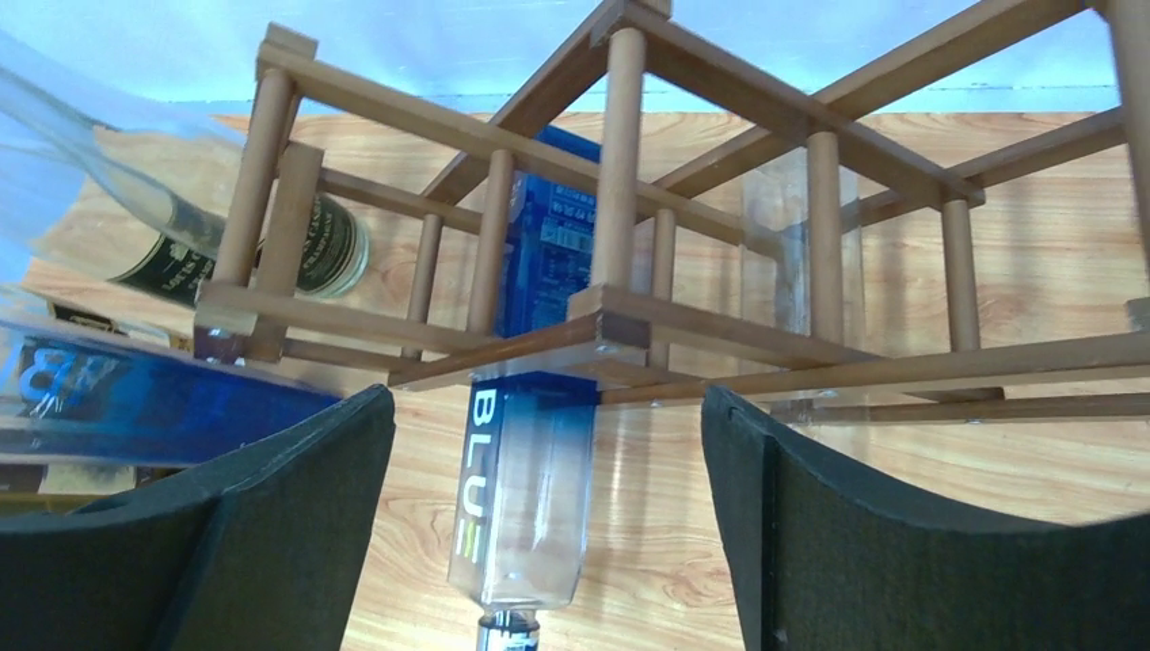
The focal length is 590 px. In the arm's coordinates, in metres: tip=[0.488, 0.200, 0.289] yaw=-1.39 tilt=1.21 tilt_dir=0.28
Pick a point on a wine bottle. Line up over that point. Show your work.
Wine bottle: at (117, 163)
Spot straight below the gripper: (660, 475)
Error right in the image ≈ -0.271 m
Error up in the image ≈ 0.157 m
Image right, in the arm's axes = (cos(yaw), sin(yaw)) = (cos(-1.39), sin(-1.39)) = (0.180, -0.984)
Image up, in the arm's axes = (-sin(yaw), cos(yaw)) = (0.984, 0.180)
Move = error right × image right + error up × image up = -0.271 × (0.180, -0.984) + 0.157 × (0.984, 0.180) = (0.106, 0.295) m
Target = tip + move = (0.488, 0.200) + (0.106, 0.295) = (0.594, 0.495) m
Distance to move = √(0.106² + 0.295²) = 0.313 m
Already lined up (within 0.02 m)? 0.313 ≥ 0.02, so no
